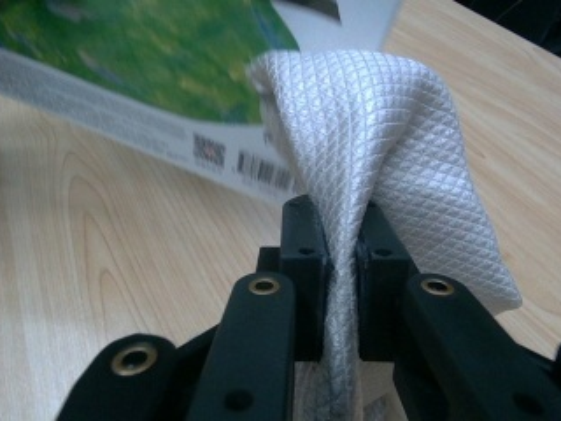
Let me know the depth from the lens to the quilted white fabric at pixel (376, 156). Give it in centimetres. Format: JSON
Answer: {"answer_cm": 8.7}
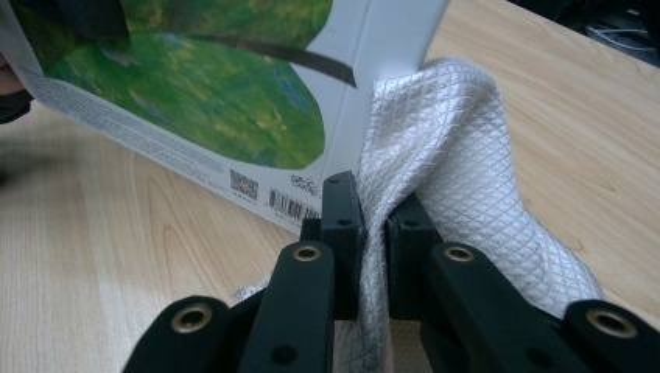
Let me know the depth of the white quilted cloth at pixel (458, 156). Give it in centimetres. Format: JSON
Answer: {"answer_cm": 9.5}
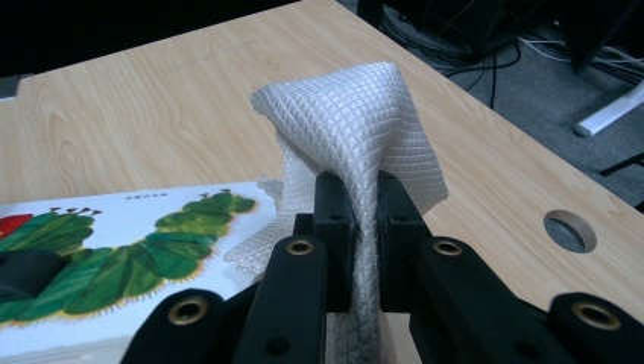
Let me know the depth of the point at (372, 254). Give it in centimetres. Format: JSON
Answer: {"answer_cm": 8.4}
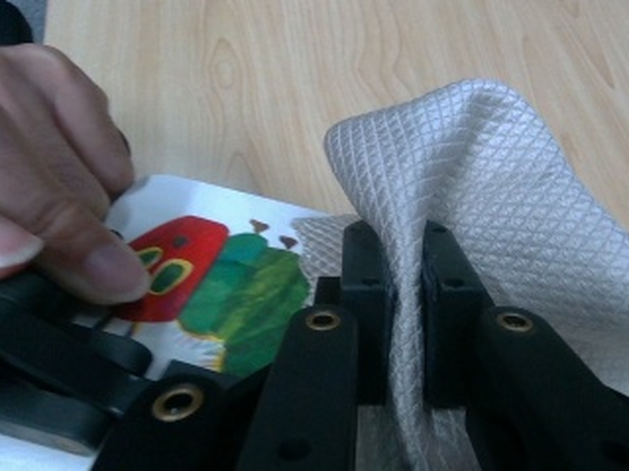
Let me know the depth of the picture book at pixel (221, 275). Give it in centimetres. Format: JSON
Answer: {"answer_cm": 12.3}
